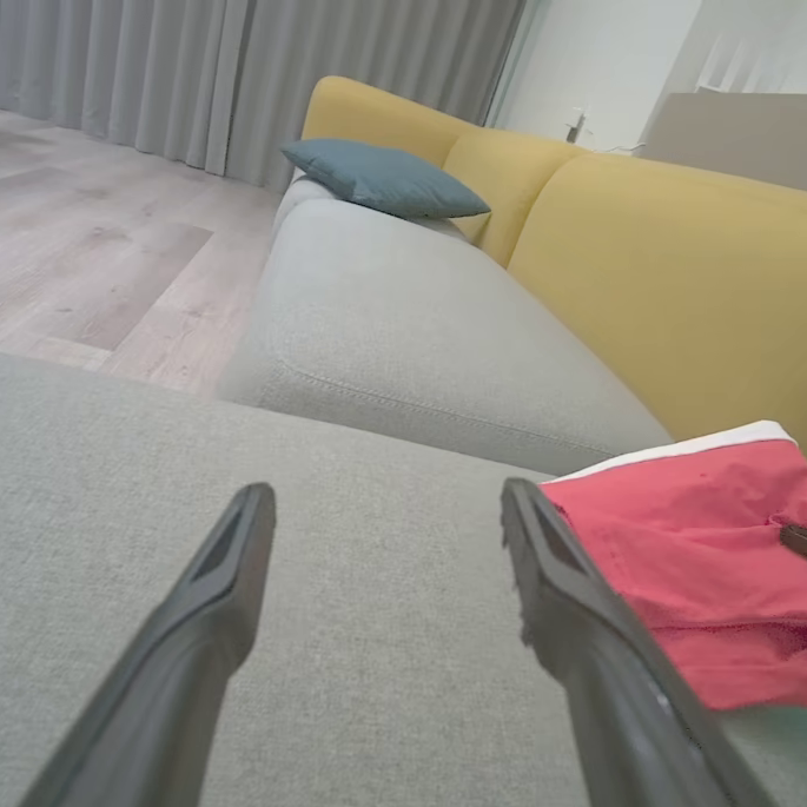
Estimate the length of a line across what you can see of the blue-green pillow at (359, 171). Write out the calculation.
True span ~ 65.1 cm
Edges: (282, 148), (489, 210)
Span in the image = sqrt((489 - 282)**2 + (210 - 148)**2) = 216 px
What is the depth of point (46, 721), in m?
0.180
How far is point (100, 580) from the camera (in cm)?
23.2
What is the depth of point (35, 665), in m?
0.194
